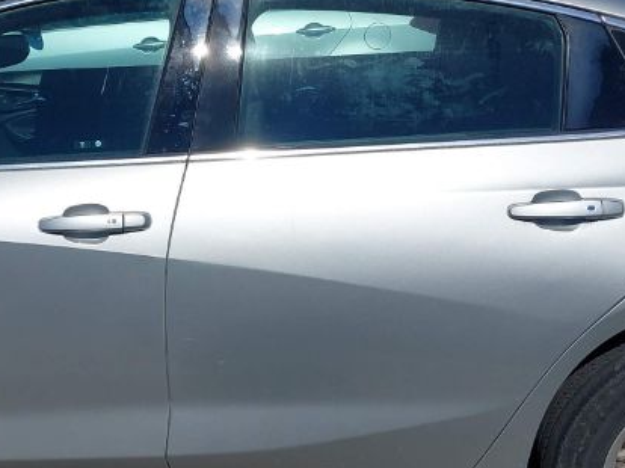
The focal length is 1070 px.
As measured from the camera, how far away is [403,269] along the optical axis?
255cm

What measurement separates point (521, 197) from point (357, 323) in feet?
1.60

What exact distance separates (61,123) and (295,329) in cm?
81

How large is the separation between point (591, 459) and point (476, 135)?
0.84 meters

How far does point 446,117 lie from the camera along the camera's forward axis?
270 centimetres

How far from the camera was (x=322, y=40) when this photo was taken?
2.74 metres

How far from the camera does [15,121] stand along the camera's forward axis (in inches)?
112

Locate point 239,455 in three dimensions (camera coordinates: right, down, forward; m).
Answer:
(-0.18, 0.55, 2.68)

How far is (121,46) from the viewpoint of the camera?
2902mm

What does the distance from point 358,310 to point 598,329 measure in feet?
1.85

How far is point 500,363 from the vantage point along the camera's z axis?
2.64 meters

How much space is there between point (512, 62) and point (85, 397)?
1359 mm

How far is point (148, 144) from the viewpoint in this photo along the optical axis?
8.56 feet

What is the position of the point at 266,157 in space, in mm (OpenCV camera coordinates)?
(-112, -185, 2579)

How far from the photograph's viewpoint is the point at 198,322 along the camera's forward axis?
255 cm

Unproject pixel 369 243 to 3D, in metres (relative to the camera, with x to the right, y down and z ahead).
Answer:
(0.13, 0.02, 2.54)

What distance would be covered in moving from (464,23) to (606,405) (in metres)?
1.00

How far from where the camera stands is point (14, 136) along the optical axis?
2739mm
